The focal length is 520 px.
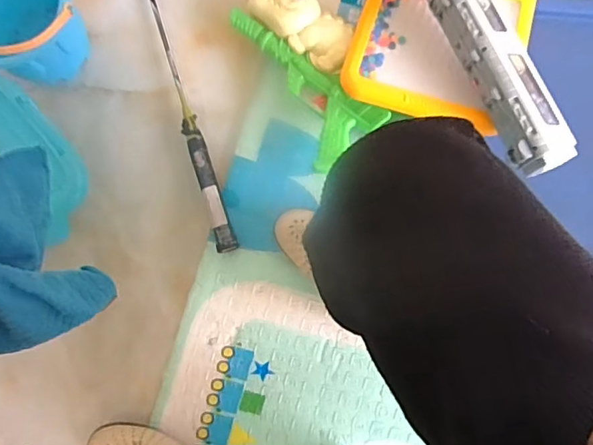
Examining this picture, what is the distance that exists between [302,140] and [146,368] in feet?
1.246

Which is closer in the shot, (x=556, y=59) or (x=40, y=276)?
(x=40, y=276)

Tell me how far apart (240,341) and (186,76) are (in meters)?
0.381

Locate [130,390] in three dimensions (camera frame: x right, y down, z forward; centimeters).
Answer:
(-22.6, 22.9, 70.5)

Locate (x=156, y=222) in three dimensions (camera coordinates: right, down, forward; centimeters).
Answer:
(-20.0, 0.1, 73.8)

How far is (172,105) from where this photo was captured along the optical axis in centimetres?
74.7

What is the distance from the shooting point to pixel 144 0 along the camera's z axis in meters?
0.758

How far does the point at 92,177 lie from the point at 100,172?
0.50 inches

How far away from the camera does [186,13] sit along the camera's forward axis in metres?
0.756

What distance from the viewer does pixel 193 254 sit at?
28.91 inches

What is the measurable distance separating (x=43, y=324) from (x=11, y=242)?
67 mm

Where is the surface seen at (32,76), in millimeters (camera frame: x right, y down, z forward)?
(-346, -192, 683)

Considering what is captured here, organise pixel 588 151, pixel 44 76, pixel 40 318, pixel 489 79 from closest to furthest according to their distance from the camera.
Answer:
pixel 40 318 < pixel 489 79 < pixel 44 76 < pixel 588 151

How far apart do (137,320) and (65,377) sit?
0.398ft

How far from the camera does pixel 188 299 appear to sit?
27.61 inches

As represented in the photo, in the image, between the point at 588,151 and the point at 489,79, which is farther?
the point at 588,151

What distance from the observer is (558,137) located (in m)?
0.550

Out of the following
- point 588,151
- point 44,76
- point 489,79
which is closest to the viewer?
point 489,79

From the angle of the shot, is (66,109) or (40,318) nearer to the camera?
(40,318)

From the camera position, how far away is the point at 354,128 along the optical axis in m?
0.656

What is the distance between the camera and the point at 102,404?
0.705 metres

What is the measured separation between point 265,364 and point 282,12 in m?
0.465

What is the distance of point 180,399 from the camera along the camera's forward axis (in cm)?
69.2
